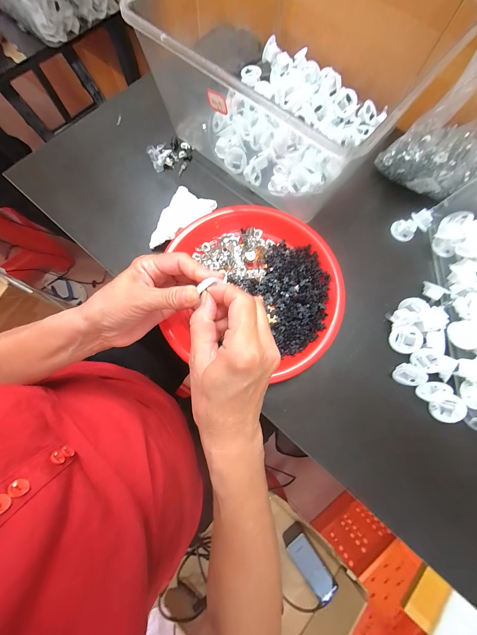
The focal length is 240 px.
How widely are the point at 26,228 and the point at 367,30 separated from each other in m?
1.010

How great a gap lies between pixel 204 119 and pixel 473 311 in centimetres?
46.6

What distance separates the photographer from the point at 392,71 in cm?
37.6

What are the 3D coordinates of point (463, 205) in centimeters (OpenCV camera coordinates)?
(31.2, -15.6, 32.9)

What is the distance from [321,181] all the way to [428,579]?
2.523 feet

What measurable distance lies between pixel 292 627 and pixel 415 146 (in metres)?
0.962

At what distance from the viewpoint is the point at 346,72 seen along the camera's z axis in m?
0.413

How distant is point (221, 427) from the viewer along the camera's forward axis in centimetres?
17.5

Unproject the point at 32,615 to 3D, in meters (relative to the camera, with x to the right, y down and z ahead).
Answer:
(-0.122, 0.177, 0.141)

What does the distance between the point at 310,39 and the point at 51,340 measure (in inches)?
23.32

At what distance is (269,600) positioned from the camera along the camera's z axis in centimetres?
19.0

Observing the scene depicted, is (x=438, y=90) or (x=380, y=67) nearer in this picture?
(x=438, y=90)

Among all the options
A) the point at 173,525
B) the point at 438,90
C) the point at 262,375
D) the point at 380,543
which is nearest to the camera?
the point at 262,375

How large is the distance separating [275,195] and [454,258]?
0.261 m

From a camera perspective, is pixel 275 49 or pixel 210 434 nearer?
pixel 210 434

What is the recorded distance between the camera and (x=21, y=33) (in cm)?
44.7

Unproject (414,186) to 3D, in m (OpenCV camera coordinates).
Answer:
(0.257, -0.190, 0.345)

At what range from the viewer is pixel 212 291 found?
20.3 cm

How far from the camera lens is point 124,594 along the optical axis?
18.4 centimetres

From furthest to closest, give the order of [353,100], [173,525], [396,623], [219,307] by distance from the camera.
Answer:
[396,623] → [353,100] → [173,525] → [219,307]

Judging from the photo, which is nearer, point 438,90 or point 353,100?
point 438,90

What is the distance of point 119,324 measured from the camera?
0.211 meters

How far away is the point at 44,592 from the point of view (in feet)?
0.498
